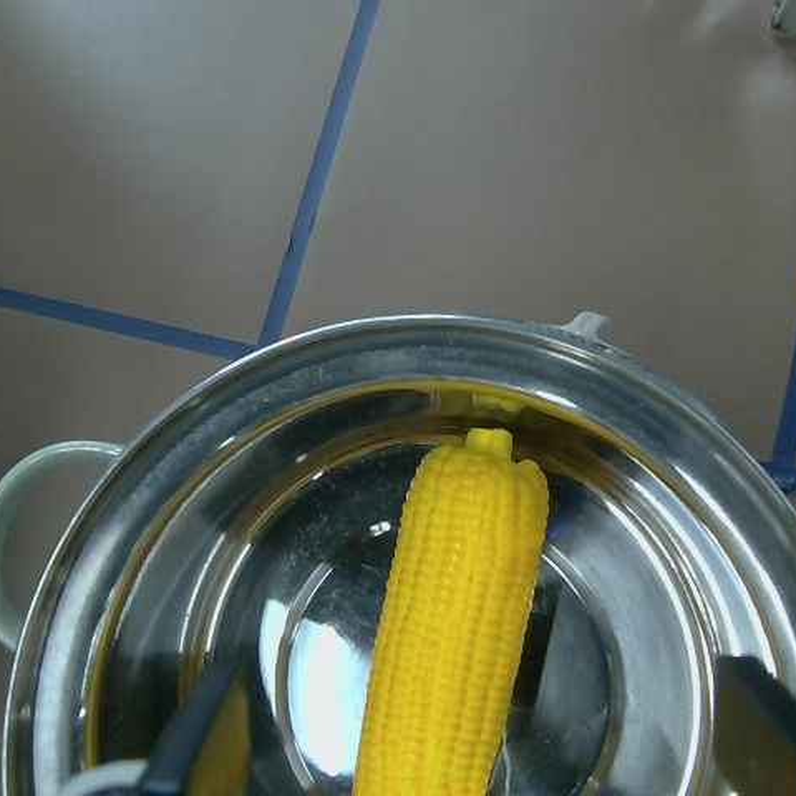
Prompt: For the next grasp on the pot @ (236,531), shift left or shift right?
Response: Left.

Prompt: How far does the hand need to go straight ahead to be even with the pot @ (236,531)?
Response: 10.7 centimetres.

